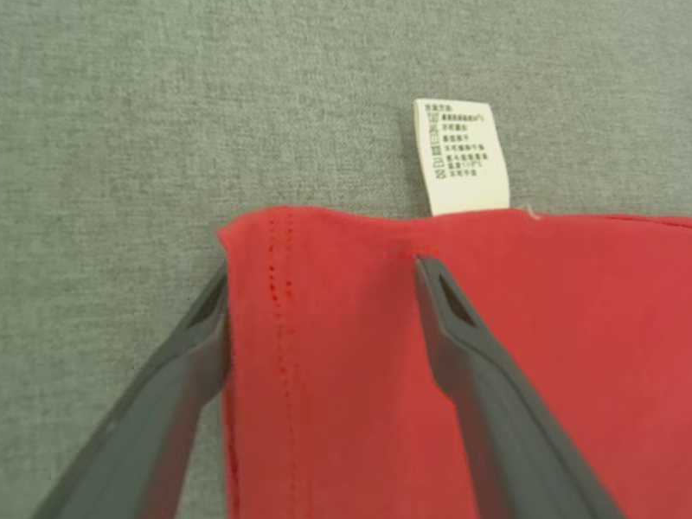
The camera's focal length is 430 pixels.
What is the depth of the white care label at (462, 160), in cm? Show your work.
Real size: about 3.1 cm
Opposite edges: (456, 100), (467, 210)
Size in the image = sqrt((467 - 456)^2 + (210 - 100)^2) = 111 px
Depth = focal length * real size / size in the image = 430 * 3.1 / 111 = 12.0 cm
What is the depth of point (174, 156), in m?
0.098
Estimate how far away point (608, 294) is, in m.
0.123
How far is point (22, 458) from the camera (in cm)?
8.2
